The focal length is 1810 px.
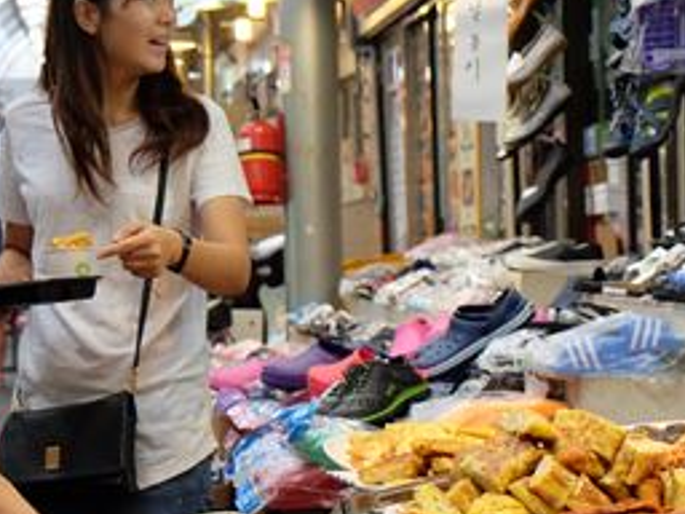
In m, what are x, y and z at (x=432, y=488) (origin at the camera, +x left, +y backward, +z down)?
(-0.15, -3.16, 0.40)

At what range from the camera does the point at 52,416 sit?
4.02 meters

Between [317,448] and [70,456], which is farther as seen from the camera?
[317,448]

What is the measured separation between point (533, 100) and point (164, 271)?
4.16 metres

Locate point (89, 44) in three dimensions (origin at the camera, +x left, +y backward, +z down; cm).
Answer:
(60, -426, -50)

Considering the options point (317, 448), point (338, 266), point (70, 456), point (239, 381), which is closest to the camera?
point (70, 456)

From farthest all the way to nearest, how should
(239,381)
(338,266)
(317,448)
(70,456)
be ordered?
1. (338,266)
2. (239,381)
3. (317,448)
4. (70,456)

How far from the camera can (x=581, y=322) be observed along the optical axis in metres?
5.38

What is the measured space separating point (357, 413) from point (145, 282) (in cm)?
121

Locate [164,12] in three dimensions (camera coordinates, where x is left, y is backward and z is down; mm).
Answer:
(422, -4297, -582)

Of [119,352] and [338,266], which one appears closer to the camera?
[119,352]

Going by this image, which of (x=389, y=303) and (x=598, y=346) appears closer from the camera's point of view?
(x=598, y=346)

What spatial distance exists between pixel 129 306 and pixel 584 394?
1.33m

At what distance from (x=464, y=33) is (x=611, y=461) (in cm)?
357

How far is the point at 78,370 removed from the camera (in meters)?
4.15

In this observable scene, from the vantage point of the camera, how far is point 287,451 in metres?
5.60

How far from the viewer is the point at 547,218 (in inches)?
384

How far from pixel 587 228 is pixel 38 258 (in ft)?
17.3

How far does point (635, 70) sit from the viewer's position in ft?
18.4

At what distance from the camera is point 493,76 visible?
6.30 m

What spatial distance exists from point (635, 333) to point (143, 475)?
145 cm

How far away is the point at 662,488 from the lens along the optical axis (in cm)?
291

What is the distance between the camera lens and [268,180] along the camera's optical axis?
10.4 meters
